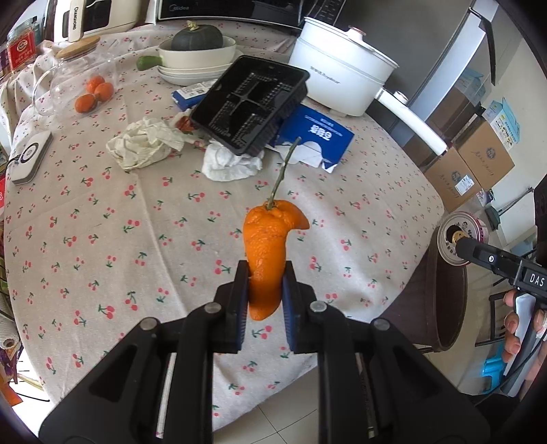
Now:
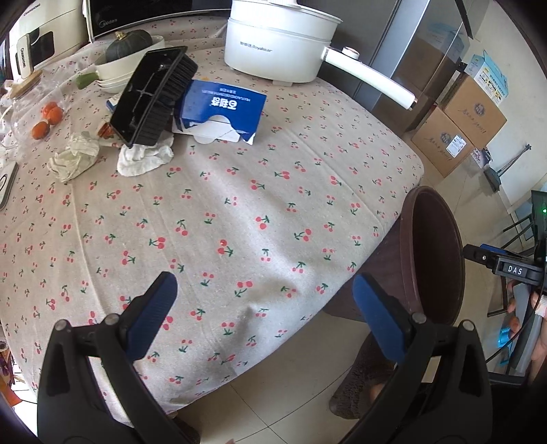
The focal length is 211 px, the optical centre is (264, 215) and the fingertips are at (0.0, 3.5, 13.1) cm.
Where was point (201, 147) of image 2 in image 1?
[289, 167]
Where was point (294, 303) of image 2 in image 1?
[369, 311]
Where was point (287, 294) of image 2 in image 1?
[365, 304]
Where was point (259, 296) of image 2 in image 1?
[346, 305]
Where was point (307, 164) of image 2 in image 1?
[370, 197]
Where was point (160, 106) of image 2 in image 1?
[273, 122]
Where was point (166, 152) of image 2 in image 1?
[255, 164]
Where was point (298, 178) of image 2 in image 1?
[366, 210]
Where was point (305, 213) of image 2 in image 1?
[373, 240]
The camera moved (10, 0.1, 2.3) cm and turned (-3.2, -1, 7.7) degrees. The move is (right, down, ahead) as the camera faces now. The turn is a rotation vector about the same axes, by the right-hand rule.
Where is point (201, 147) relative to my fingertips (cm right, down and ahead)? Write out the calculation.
In image 1: (289, 167)
Lens distortion: small
With the camera's turn undone = (289, 167) rotated by (3.2, 1, -7.7) degrees = (286, 151)
Disparity in x = 286 - 201 = 85 px
Pixels from centre = 286 - 264 = 22 px
Depth = (focal length * move right - pixels from centre * move ahead) / disparity = (211 * 10 - 22 * 2.3) / 85 = (2110 - 50.6) / 85 = 2059.4 / 85 = 24.2 cm
Right of the camera: about -7.8 cm
Down from the camera: about -8.3 cm
Offset = (right, down, depth) - fingertips = (-7.8, -8.3, 24.2) - (0.0, 3.5, 13.1) = (-7.8, -11.8, 11.1) cm
Would closing now pinch that exact spot? no
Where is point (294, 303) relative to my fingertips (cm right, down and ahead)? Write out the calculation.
In image 1: (369, 311)
Lens distortion: too large to triangulate
Depth: about 16.6 cm
Right of the camera: about 2.5 cm
Down from the camera: about 7.5 cm
Offset = (right, down, depth) - fingertips = (2.5, 7.5, 16.6) - (0.0, 3.5, 13.1) = (2.5, 4.0, 3.5) cm
Would closing now pinch that exact spot? no
